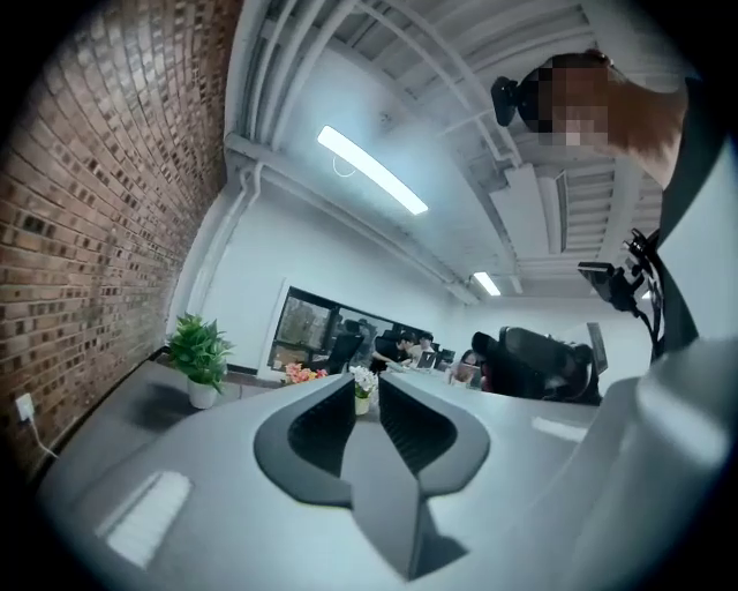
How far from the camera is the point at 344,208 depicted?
2.077 m

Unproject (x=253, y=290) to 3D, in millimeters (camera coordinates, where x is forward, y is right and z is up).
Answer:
(1991, -1485, 31)

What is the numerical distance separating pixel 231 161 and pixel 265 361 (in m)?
2.546

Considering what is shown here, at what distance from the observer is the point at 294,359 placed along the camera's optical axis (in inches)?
95.04

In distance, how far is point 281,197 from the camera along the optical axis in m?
2.179

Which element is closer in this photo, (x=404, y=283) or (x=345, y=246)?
(x=345, y=246)

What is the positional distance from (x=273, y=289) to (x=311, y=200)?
1.256 metres

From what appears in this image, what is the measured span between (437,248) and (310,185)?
2436mm

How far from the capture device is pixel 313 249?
2498 mm

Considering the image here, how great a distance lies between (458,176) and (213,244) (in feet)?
8.838

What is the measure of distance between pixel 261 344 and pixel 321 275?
1.303m

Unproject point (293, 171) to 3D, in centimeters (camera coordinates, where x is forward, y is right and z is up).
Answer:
(161.5, -84.0, 134.7)

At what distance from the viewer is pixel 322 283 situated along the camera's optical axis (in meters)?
2.607

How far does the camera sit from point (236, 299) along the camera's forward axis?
6.107 feet

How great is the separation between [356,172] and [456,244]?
1988mm

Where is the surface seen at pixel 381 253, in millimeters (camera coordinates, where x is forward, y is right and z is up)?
(3298, 228, 760)

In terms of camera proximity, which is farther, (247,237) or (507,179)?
(247,237)

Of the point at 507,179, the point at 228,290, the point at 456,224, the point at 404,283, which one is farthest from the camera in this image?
the point at 404,283

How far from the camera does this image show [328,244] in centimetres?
264.9

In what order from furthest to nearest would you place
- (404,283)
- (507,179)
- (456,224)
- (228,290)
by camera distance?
(404,283) > (456,224) > (228,290) > (507,179)

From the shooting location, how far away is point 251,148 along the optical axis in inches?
50.22

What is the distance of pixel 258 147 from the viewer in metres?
1.318

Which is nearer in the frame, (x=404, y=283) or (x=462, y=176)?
(x=462, y=176)
